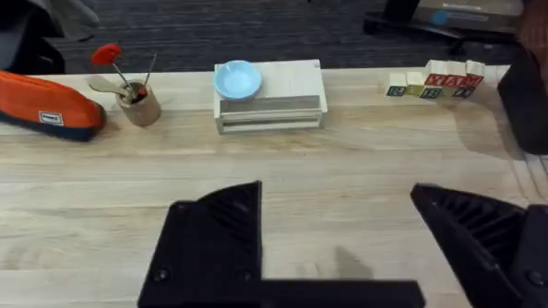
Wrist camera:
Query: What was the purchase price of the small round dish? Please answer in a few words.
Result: The photo cannot show that.
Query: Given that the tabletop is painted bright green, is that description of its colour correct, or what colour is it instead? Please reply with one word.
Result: Beige
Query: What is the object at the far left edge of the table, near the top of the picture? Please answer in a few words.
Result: An orange zippered pouch
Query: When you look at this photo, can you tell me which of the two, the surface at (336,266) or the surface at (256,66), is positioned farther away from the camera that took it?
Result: the surface at (256,66)
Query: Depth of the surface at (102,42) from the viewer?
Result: 188.1 centimetres
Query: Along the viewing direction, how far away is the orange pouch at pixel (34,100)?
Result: 52.8 centimetres
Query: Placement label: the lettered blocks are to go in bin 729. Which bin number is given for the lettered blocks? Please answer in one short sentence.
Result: The lettered blocks are to go in bin 729.
